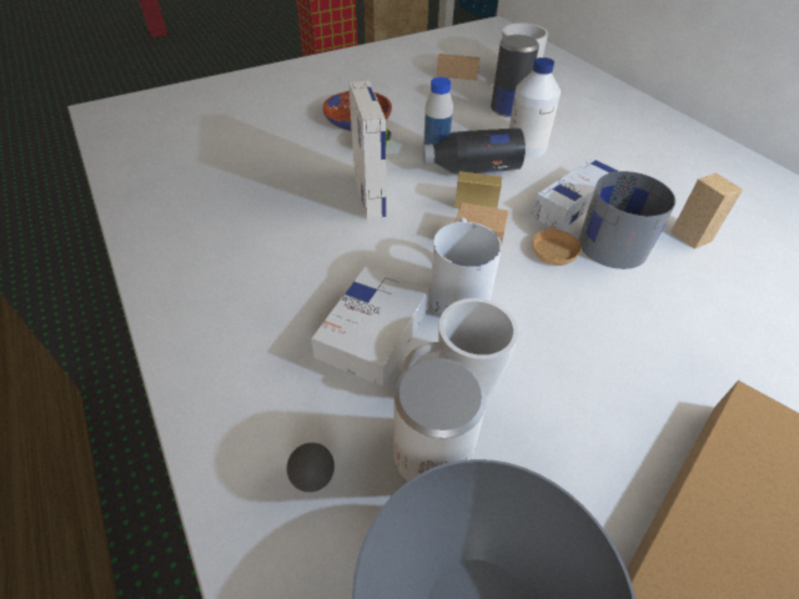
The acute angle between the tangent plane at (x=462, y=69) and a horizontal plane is 90°.
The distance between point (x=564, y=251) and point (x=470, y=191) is 0.155 meters.
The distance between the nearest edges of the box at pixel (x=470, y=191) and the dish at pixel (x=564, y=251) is 0.075 meters.
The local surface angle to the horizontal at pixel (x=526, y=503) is 60°.
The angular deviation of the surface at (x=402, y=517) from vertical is 27°.
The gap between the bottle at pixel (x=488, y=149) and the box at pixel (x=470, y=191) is 0.043 meters.
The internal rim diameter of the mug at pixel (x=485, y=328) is 0.067 meters.
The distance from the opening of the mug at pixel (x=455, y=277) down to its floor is 0.085 meters.
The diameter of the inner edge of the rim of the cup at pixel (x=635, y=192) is 0.093 meters.
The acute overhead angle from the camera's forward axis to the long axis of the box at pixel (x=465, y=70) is 80°.
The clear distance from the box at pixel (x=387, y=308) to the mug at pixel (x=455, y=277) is 0.005 meters.
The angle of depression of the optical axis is 47°.
